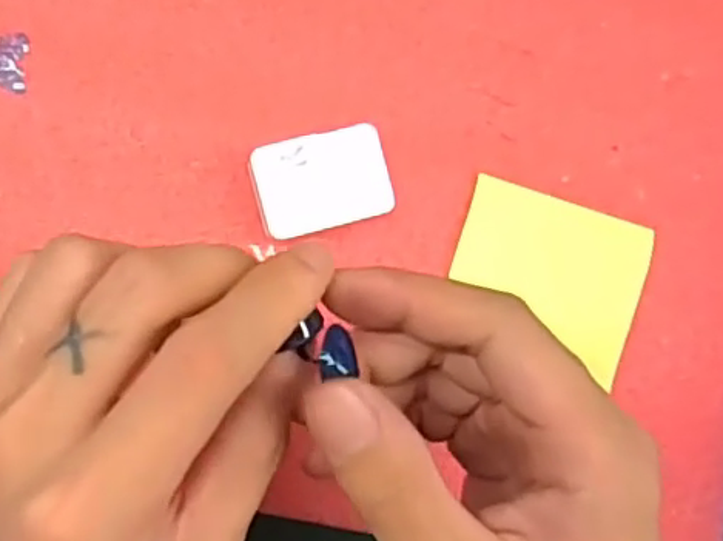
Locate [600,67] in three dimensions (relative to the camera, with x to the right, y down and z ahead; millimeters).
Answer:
(96, -83, 362)

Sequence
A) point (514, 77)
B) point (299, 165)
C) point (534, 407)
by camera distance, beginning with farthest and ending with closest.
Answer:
point (514, 77), point (299, 165), point (534, 407)

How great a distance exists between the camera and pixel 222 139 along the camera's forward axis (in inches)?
13.11

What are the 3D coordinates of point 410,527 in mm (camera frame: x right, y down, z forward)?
(11, 60, 206)

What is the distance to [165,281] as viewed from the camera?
0.649 feet

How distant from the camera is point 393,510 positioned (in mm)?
206

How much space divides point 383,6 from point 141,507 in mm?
233

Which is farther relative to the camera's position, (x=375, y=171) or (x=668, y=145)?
(x=668, y=145)

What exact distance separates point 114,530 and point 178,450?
0.021 m

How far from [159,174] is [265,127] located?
46 millimetres

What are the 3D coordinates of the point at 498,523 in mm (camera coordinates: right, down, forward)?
(33, 62, 220)

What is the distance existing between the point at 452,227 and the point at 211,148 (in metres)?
0.100

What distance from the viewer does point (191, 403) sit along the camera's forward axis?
0.615 ft

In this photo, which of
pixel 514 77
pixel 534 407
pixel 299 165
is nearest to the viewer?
pixel 534 407

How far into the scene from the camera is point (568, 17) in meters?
0.359

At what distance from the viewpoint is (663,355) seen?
0.366 metres

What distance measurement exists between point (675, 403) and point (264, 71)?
212 mm

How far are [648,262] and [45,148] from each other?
0.242 metres

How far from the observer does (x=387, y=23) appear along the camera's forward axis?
13.70 inches

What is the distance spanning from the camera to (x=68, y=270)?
0.660 feet

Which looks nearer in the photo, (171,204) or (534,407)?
(534,407)

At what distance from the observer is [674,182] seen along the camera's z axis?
0.368 meters
